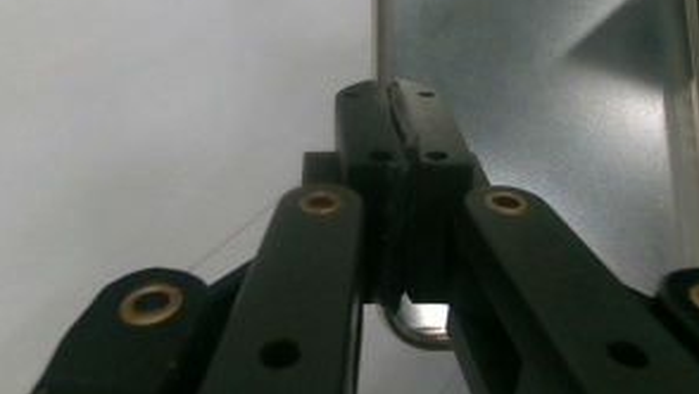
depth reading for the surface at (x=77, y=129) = 21 cm
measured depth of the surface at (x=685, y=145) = 11 cm
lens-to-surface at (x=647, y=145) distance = 11 cm
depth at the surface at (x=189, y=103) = 23 cm
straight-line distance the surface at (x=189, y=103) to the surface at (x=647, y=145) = 18 cm
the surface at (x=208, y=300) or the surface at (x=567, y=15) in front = the surface at (x=208, y=300)
